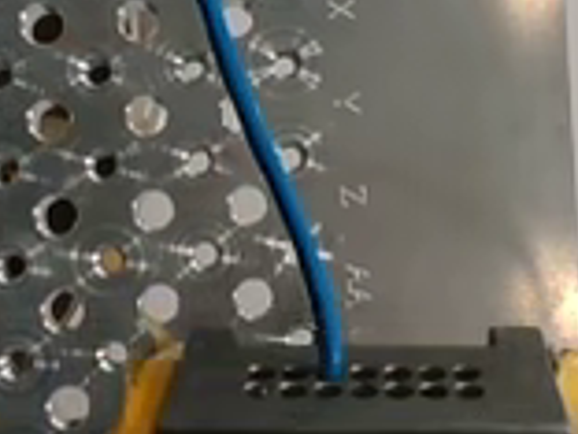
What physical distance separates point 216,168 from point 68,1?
46 millimetres

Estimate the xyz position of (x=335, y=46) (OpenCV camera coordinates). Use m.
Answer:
(0.010, -0.037, 0.241)

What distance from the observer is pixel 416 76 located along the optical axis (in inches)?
9.54

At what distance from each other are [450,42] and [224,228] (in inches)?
2.51

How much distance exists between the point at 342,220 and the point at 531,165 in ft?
0.143

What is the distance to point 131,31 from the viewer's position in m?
0.241

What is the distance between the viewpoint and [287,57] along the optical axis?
0.242 meters

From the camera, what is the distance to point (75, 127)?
0.238 metres

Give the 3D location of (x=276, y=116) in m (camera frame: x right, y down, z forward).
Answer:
(-0.003, -0.022, 0.241)

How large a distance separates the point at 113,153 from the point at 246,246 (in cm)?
3.4

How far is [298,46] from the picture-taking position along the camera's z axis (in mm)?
241

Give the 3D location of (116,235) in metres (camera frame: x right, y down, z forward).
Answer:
(-0.036, 0.004, 0.238)

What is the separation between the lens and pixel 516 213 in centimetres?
24.3

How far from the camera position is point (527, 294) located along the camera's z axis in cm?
24.3

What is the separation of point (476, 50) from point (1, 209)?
10.7 centimetres

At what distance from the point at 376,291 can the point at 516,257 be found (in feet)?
0.105

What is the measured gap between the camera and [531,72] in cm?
24.4

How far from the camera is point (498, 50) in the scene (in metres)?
0.243
